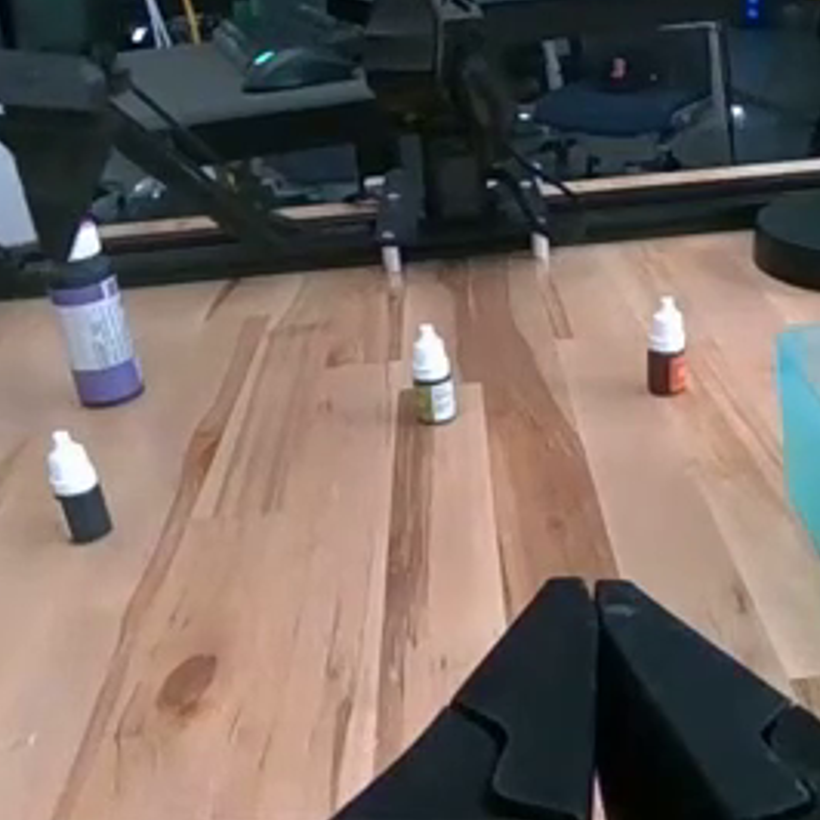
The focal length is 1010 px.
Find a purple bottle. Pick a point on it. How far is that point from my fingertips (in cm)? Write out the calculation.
Where the fingertips would meet: at (599, 619), depth ≈ 10.9 cm
Purple bottle: at (87, 300), depth ≈ 52.3 cm
Ahead = object depth − fingertip depth = 52.3 − 10.9 = 41.4 cm
Right of the fingertips ≈ -22.7 cm
Down from the fingertips ≈ -9.5 cm
Distance = √(ahead² + right² + down²) = √(41.4² + (-22.7)² + (-9.5)²) = 48.2 cm
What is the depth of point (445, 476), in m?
0.46
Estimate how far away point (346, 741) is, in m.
0.31
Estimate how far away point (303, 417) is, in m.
0.52
